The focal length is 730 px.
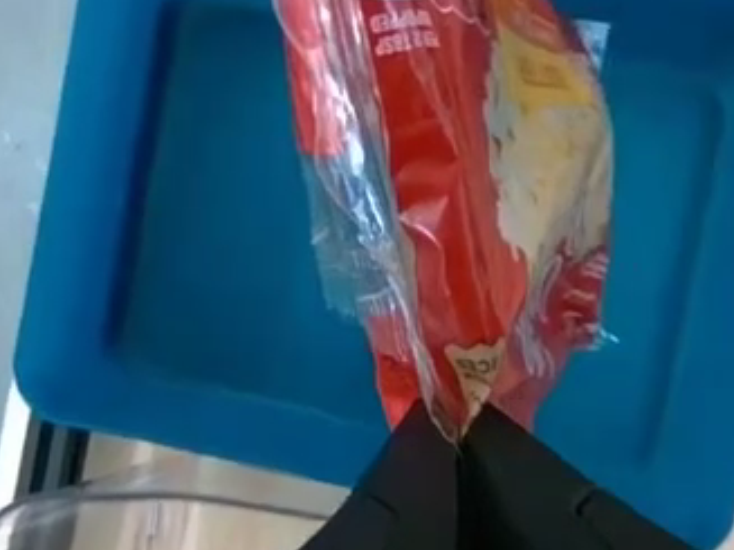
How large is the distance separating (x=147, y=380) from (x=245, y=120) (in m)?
0.121

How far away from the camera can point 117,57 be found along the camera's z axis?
0.287 meters

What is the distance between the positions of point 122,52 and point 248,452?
162 mm

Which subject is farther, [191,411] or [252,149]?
[252,149]

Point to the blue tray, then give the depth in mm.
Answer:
(180, 223), 324 mm

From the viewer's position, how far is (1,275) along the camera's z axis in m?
1.243

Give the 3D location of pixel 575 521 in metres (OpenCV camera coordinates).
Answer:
(0.019, 0.023, 0.066)

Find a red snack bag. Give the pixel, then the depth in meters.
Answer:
[436, 153], 0.098 meters

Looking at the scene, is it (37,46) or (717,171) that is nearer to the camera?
(717,171)

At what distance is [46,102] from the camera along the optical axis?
4.053 feet

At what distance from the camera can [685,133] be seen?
295 millimetres

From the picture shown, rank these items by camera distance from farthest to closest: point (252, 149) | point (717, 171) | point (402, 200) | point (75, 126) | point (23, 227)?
point (23, 227), point (252, 149), point (717, 171), point (75, 126), point (402, 200)

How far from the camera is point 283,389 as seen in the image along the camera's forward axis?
318mm

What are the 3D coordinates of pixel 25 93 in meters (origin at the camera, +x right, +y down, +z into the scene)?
(-0.574, -0.306, 1.243)

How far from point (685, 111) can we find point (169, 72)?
21.9cm

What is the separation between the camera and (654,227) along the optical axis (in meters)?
0.297

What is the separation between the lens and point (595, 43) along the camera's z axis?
282mm

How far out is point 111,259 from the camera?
0.311 metres
